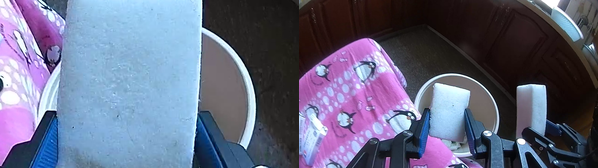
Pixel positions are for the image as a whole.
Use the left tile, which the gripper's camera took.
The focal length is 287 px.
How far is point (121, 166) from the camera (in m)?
0.10
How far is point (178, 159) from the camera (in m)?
0.10
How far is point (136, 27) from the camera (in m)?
0.11
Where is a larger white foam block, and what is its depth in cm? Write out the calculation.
Pixel: (129, 84)
Edges: (58, 92), (199, 92)
Span in the image = 199 - 58 = 141 px
Real span: about 5.4 cm
Depth = focal length * real span / span in the image = 287 * 5.4 / 141 = 11.0 cm
